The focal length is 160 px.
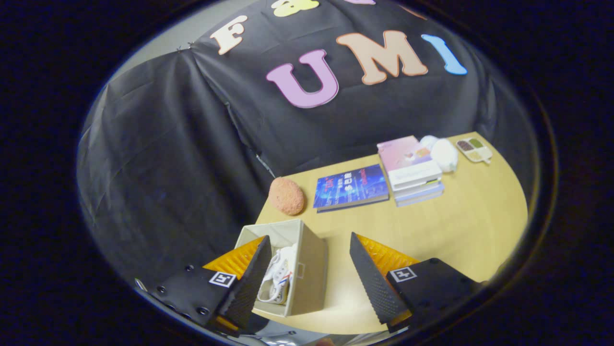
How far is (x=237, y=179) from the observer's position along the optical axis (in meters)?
0.831

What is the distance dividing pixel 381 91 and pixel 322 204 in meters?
0.632

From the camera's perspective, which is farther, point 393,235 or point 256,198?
point 256,198

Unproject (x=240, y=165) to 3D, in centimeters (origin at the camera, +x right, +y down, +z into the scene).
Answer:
(-40.2, -9.2, 82.9)

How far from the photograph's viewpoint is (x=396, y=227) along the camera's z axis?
378mm

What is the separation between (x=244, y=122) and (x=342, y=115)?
0.538 meters

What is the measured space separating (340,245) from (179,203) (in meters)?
0.660

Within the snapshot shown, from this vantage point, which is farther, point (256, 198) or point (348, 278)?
point (256, 198)

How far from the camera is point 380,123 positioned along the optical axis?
684 millimetres

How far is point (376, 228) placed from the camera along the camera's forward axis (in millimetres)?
406

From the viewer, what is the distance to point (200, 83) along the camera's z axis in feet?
1.828

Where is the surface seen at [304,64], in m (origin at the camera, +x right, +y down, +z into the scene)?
(-0.031, -0.613, 0.544)

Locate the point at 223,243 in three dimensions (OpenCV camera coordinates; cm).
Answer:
(-42.9, 36.2, 62.5)

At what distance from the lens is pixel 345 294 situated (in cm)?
28.0

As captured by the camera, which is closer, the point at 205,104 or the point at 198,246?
the point at 198,246

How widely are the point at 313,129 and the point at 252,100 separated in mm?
386

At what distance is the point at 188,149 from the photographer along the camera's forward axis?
568 millimetres

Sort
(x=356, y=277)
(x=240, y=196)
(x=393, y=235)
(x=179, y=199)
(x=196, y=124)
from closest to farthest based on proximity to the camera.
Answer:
(x=356, y=277), (x=393, y=235), (x=179, y=199), (x=196, y=124), (x=240, y=196)

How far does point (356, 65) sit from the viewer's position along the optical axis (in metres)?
0.497

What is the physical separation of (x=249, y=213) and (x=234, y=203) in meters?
0.126

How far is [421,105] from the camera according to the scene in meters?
0.540

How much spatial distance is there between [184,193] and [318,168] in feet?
2.216

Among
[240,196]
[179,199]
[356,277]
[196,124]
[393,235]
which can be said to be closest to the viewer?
[356,277]
